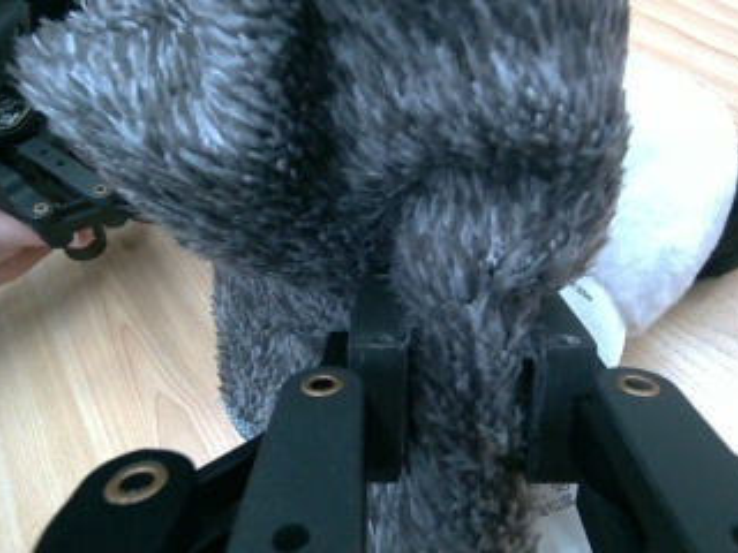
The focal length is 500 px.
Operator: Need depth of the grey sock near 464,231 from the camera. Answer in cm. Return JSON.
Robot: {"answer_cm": 7.7}
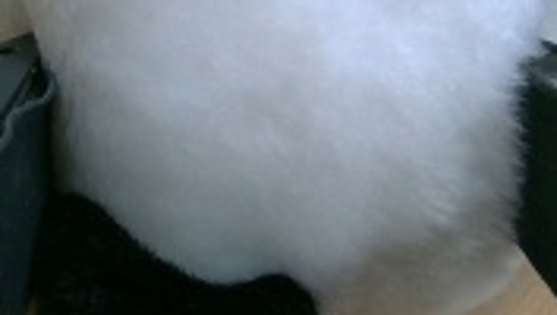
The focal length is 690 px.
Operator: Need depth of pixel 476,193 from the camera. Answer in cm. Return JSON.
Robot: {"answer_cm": 8.6}
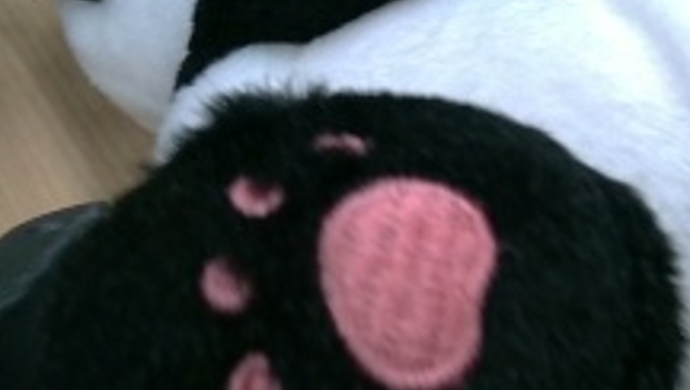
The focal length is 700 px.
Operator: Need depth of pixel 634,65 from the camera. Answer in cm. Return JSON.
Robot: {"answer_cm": 8.2}
